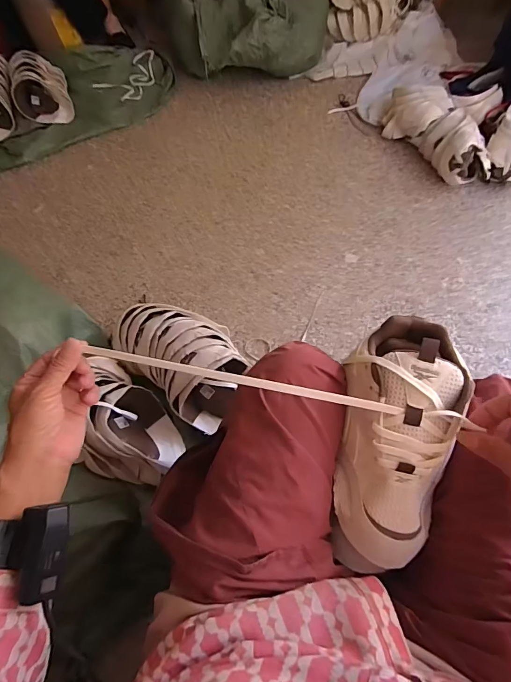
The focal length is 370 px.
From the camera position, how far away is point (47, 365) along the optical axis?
365 mm

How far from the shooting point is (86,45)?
57.33 inches

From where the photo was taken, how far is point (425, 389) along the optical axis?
0.346 metres

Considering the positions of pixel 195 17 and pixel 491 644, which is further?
pixel 195 17

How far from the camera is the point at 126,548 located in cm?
67.7

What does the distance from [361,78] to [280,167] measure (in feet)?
1.736

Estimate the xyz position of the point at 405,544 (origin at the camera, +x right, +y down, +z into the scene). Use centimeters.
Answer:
(13.8, 18.7, 34.2)

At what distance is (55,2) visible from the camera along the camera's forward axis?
131.1 cm

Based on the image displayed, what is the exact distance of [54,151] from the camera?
4.122 feet

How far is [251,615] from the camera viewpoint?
0.293 m

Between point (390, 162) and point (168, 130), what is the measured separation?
0.761 meters

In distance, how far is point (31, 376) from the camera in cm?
36.9

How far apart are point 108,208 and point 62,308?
0.443 m

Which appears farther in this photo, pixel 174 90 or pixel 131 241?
pixel 174 90

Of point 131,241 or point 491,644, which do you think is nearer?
point 491,644

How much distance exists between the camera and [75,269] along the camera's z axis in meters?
1.036

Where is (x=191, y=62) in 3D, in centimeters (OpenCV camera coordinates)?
(-23.9, -104.1, 138.9)

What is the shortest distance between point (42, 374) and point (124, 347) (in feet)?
1.478

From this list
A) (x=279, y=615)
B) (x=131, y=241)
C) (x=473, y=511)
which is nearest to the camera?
(x=279, y=615)

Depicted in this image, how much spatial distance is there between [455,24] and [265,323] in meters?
1.956

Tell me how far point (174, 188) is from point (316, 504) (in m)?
1.084

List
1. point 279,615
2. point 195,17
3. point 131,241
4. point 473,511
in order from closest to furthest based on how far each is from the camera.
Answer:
point 279,615, point 473,511, point 131,241, point 195,17

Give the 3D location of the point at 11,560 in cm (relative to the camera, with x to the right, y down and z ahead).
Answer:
(-19.4, 17.5, 29.5)
